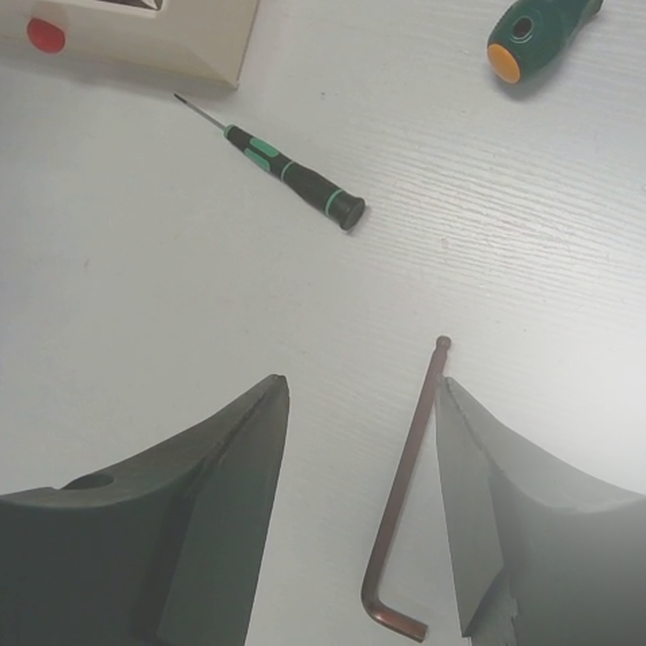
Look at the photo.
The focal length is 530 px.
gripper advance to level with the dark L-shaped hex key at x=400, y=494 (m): 0.030
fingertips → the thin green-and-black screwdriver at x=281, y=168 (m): 0.190
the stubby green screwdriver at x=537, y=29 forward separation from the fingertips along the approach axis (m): 0.181
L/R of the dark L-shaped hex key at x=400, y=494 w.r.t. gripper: right
